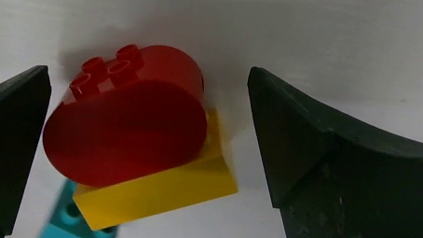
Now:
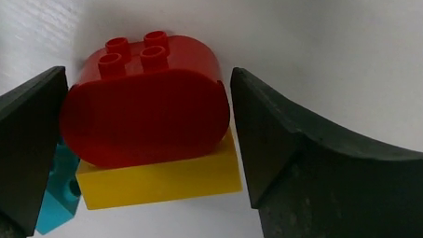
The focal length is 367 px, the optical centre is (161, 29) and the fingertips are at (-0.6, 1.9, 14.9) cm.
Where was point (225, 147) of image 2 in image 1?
[210, 151]
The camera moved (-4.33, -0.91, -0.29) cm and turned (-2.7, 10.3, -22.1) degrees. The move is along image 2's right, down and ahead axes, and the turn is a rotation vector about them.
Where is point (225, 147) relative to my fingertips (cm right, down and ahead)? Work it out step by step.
Same point in image 1: (210, 151)
Lens distortion: small
With the camera's turn undone = (210, 151) rotated by (2.7, -10.3, 22.1) degrees = (99, 130)
Parallax in x = 99 - 225 = -126 px
Pixels from centre = 99 - 161 = -62 px
Depth = (focal length * move right - pixels from centre * move ahead) / parallax = (367 * (-4.33) - (-62) * (-0.29)) / (-126) = (-1589.11 - 17.98) / (-126) = -1607.09 / (-126) = 12.8 cm
Right of the camera = (x - centre x) * depth / focal length = (225 - 161) * 12.8 / 367 = 2.2 cm
Down from the camera = (y - centre y) * depth / focal length = (147 - 29) * 12.8 / 367 = 4.1 cm
From the fingertips = (right, down, depth) - fingertips = (2.2, 4.1, 12.8) - (-0.6, 1.9, 14.9) = (2.8, 2.2, -2.1) cm
Is that point where the fingertips would close? maybe
